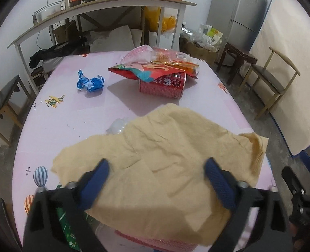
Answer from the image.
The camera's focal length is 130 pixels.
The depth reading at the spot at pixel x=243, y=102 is one hundred eight centimetres.
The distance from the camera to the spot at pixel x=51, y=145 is seventeen centimetres.
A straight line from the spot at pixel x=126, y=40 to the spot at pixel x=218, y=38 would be one hundred seventeen centimetres long.
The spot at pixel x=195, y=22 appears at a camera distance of one hundred forty-two centimetres.
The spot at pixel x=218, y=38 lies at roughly one hundred seventeen centimetres from the camera.
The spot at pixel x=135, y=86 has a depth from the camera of twenty-eight centimetres.
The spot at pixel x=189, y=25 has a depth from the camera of one hundred forty-eight centimetres.
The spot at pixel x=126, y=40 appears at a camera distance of ninety-eight centimetres.
